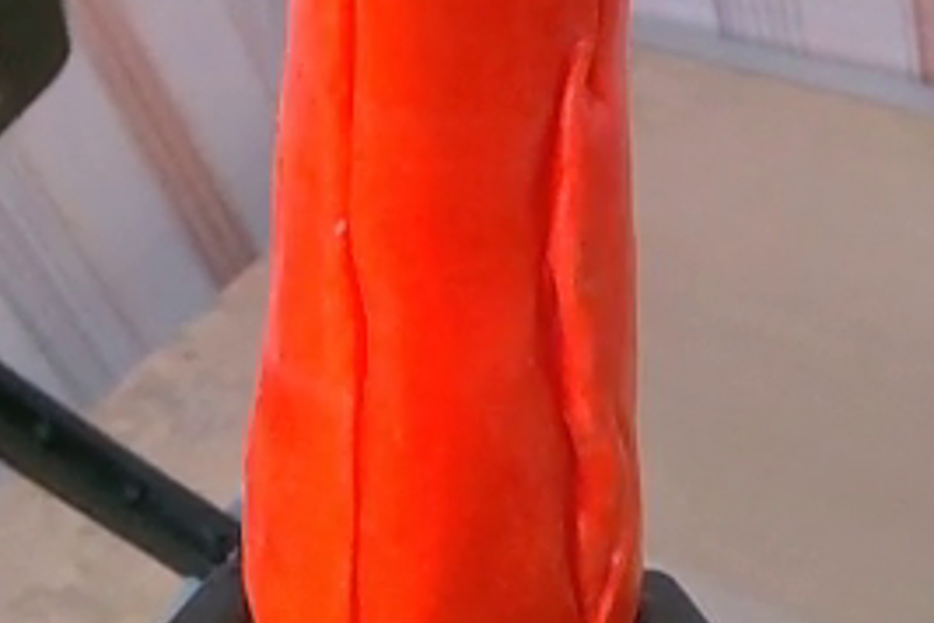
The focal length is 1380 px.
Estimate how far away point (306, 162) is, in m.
0.074
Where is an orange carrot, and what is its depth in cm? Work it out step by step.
Pixel: (442, 498)
Opposite edges: (278, 204), (627, 204)
Apparent size = 627 − 278 = 349 px
True size ≈ 1.9 cm
Depth = focal length × true size ÷ apparent size = 1380 × 1.9 ÷ 349 = 7.5 cm
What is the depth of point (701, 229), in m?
0.663
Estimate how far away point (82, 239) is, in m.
0.746
